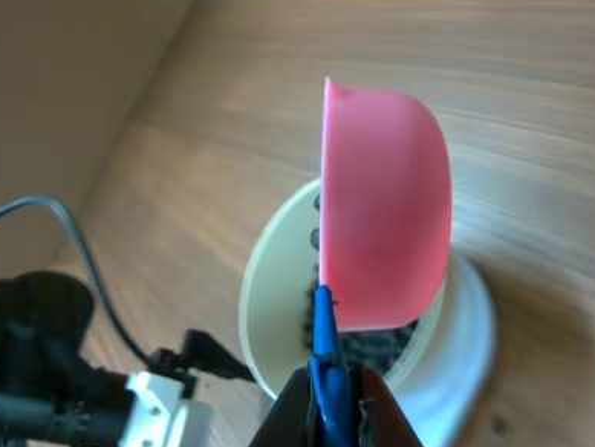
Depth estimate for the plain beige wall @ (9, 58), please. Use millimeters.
819
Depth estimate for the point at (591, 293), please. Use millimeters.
309
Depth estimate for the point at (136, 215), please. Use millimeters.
803
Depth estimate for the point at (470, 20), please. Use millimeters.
460
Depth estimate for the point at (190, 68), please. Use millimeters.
863
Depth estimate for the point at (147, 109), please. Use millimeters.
923
